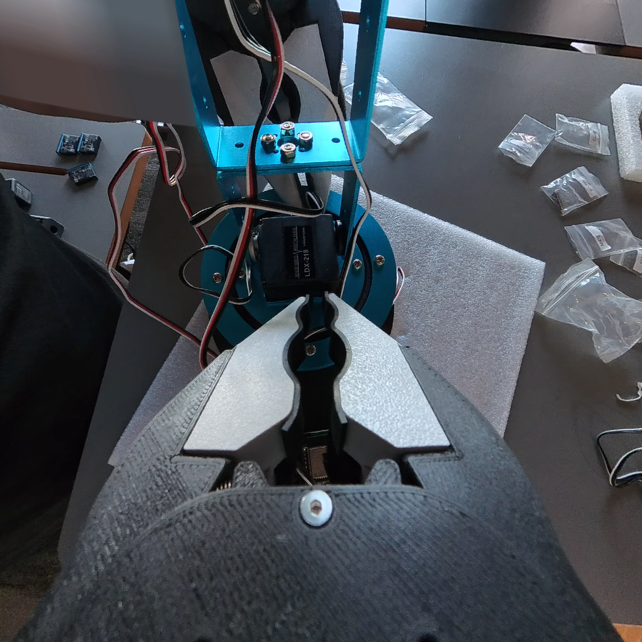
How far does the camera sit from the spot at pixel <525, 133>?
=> About 29.9 centimeters.
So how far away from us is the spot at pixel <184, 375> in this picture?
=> About 22.2 centimeters.
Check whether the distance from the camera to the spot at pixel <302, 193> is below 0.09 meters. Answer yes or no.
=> No.
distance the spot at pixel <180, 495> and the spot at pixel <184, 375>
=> About 18.6 centimeters.
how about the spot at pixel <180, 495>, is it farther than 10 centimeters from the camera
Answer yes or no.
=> No.
